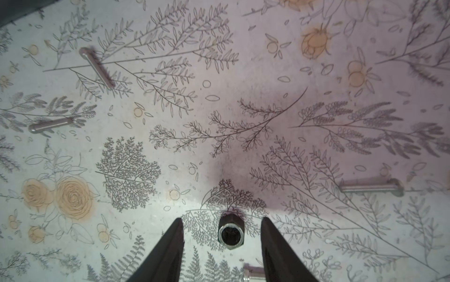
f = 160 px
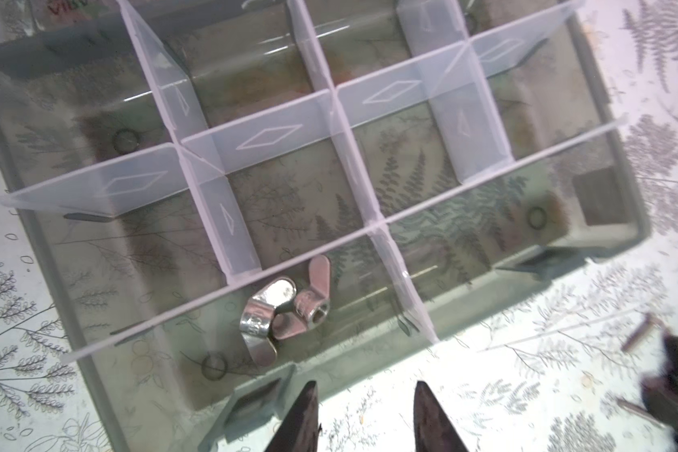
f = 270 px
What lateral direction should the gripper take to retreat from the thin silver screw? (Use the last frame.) left
